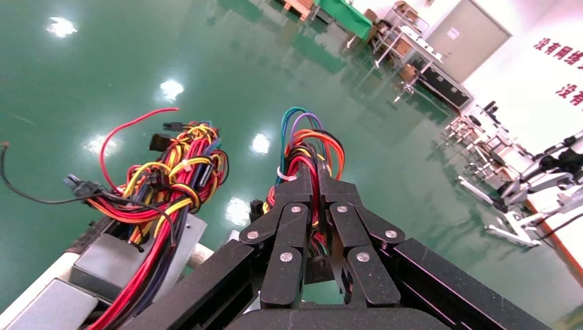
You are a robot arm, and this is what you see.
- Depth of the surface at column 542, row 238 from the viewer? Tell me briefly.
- I'd say 4.15 metres.
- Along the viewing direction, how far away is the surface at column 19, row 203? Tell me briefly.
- 1.07 metres from the camera.
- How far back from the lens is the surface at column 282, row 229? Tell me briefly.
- 0.10 metres from the camera.
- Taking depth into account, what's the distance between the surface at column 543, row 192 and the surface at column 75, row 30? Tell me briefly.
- Around 5.22 metres, point to point.
